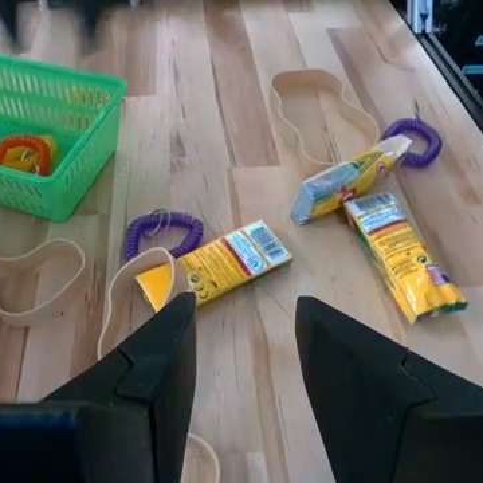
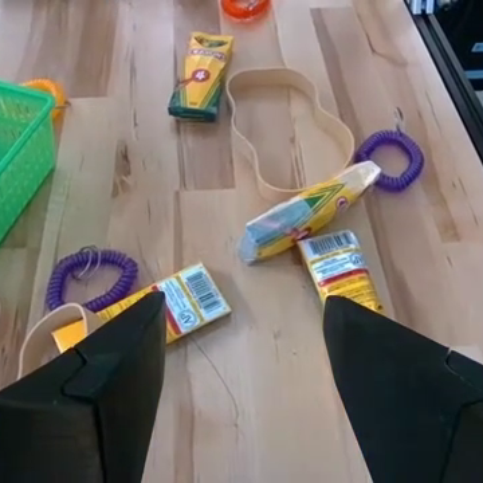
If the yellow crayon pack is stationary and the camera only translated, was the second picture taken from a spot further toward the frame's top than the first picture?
no
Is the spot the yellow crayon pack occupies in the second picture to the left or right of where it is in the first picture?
left
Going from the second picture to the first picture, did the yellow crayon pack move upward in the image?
no
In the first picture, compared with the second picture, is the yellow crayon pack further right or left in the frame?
right
